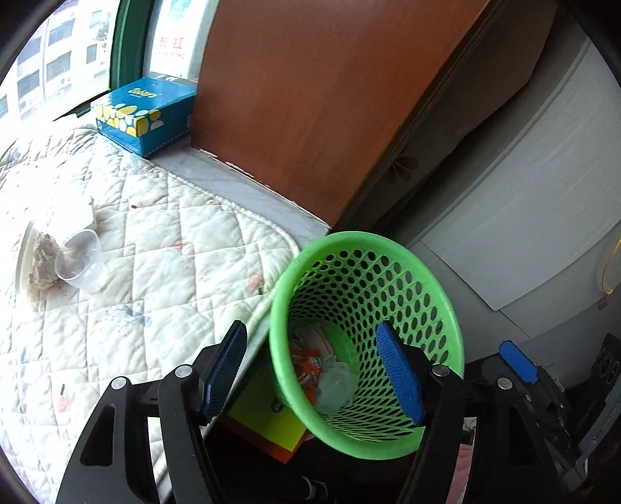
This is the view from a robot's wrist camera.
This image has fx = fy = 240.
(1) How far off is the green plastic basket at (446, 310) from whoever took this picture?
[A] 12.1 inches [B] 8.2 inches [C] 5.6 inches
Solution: [A]
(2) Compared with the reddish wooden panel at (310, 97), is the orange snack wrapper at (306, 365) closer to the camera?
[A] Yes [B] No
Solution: [B]
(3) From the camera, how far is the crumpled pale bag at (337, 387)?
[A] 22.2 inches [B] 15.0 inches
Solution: [B]
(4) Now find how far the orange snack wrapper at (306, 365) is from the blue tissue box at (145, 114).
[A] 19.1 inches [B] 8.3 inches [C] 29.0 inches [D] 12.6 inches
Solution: [A]
